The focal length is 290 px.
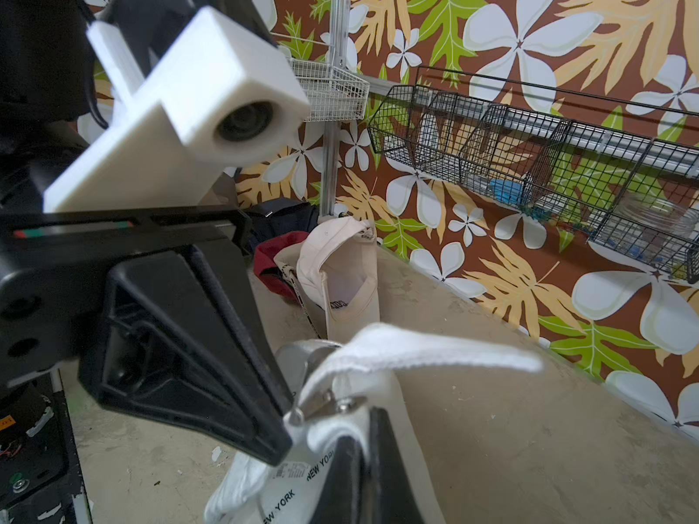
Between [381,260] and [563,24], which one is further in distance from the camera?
[381,260]

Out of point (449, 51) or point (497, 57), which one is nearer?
point (497, 57)

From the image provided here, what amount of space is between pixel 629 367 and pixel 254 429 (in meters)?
0.736

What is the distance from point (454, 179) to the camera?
56.7cm

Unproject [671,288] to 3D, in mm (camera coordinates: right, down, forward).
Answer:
(540, 42, 469)

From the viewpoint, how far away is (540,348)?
62.2 centimetres

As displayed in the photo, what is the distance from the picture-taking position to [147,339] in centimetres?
10.9

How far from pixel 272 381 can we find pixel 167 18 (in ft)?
0.350

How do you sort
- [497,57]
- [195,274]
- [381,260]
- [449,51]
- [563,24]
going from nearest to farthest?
[195,274], [563,24], [497,57], [449,51], [381,260]

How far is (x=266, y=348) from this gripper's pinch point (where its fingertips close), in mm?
46

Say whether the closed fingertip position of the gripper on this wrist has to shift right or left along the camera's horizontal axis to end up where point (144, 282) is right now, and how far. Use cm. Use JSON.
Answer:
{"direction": "left", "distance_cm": 7.1}

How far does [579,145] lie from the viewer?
1.561 ft

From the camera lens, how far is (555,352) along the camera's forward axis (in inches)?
24.86

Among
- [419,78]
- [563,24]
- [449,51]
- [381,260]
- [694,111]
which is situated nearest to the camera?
[694,111]

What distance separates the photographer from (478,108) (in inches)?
22.65

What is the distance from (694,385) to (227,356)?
2.500 ft

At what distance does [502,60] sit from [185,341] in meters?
0.679

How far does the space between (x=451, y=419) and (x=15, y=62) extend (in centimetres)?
54.9

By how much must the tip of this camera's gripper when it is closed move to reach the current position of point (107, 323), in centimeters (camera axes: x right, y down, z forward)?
(-8.5, -3.1, 0.7)

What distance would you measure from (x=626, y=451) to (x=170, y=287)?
67.4 cm

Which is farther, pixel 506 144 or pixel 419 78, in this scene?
pixel 419 78

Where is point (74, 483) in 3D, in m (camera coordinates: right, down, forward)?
(-0.329, 0.248, 0.368)

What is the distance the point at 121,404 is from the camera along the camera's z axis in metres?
0.116

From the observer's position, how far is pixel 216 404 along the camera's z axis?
11.6 centimetres

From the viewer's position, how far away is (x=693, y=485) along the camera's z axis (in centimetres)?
42.1

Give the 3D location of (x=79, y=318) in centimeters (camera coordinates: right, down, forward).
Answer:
(-9.5, 1.8, 10.8)

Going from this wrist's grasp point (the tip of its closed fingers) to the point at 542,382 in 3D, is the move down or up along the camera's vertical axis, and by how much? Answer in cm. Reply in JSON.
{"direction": "down", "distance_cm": 16.2}
